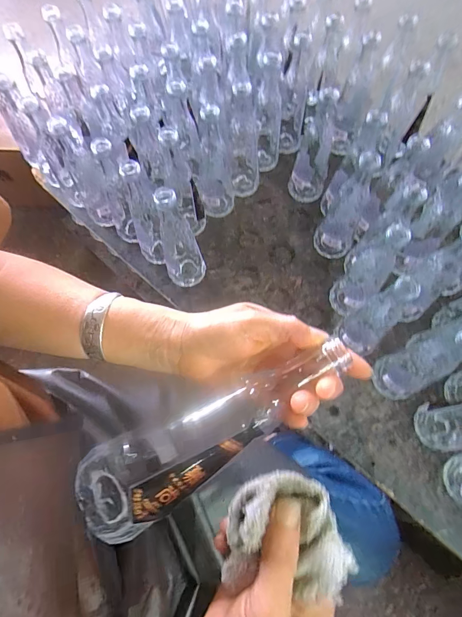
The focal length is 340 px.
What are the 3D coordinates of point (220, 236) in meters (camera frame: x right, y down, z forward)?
(-0.020, -0.143, 0.683)

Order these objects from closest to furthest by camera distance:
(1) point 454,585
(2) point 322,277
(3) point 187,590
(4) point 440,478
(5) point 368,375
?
1. (5) point 368,375
2. (3) point 187,590
3. (4) point 440,478
4. (2) point 322,277
5. (1) point 454,585

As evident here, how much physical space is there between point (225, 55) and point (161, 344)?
2.266 ft

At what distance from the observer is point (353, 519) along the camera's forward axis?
376mm

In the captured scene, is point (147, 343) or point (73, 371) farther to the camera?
point (73, 371)

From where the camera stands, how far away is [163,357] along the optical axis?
26.6 centimetres

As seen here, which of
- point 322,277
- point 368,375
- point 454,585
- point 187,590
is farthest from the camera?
point 454,585

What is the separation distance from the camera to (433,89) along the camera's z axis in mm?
602

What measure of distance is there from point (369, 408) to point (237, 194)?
47.5 centimetres

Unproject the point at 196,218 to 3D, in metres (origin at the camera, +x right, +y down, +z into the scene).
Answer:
(-0.065, -0.169, 0.648)

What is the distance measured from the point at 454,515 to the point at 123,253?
0.683 m

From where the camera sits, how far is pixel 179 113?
1.942ft

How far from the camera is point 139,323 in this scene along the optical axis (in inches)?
10.53

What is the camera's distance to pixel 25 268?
288 mm

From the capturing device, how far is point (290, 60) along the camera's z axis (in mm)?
637

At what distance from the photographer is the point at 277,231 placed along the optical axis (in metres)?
0.694

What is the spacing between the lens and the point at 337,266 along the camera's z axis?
0.641m

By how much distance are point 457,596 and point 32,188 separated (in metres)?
1.453

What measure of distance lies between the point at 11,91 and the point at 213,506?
0.669 meters

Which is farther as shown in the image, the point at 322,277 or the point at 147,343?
the point at 322,277

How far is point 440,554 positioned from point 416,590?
19.7 centimetres

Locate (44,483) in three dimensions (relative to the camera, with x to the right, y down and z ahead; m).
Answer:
(-0.093, 0.087, 0.172)
